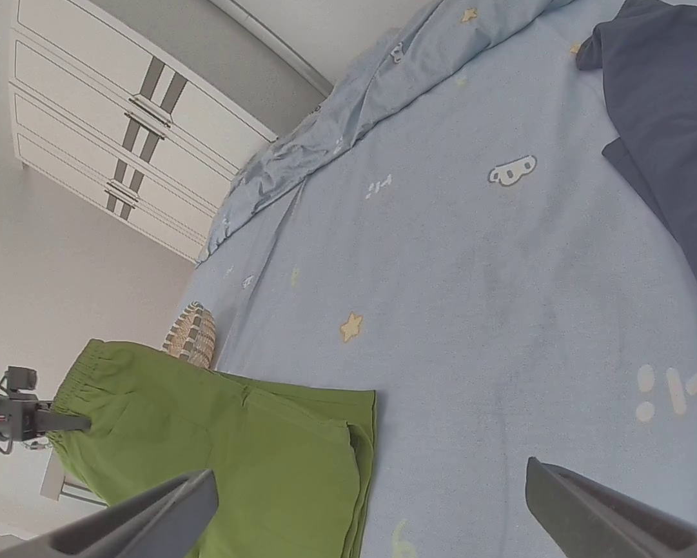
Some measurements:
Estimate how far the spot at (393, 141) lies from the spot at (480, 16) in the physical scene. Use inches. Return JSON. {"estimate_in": 10.8}
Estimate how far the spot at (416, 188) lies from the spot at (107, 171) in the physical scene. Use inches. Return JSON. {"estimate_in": 87.1}
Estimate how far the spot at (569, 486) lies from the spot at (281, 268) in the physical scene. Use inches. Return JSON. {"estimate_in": 23.6}
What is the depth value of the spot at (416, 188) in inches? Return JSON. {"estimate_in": 16.7}
